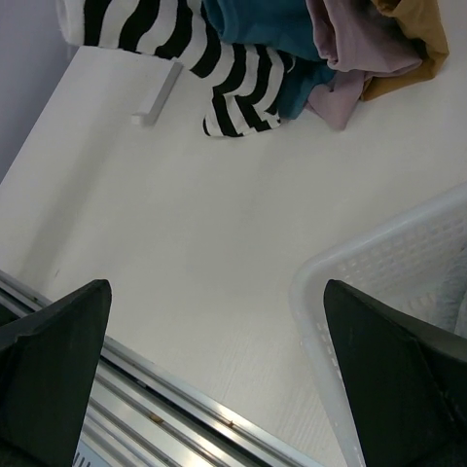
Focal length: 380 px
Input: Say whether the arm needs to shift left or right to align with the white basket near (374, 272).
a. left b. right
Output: b. right
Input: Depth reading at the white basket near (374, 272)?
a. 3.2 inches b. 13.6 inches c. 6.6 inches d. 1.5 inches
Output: b. 13.6 inches
